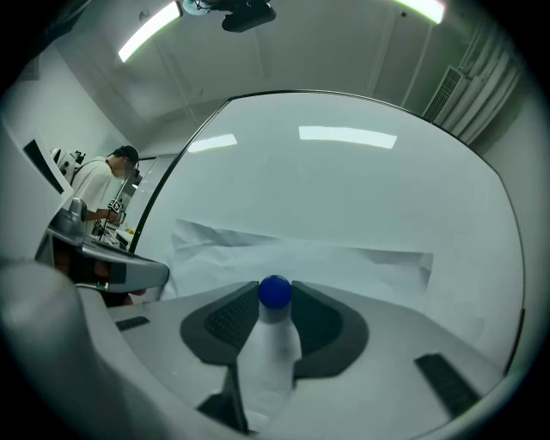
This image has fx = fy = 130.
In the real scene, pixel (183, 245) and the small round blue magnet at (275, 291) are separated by 5.0 in, point to point.
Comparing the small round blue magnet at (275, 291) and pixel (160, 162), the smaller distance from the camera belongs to the small round blue magnet at (275, 291).
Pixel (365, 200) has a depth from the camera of 5.0 in.
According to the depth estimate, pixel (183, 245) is 5.7 in from the camera.
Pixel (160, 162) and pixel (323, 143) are 103.9 in apart.
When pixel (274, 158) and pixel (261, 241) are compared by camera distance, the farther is pixel (274, 158).
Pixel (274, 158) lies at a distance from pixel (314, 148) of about 2.3 in.
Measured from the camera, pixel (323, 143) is 6.6 in away.
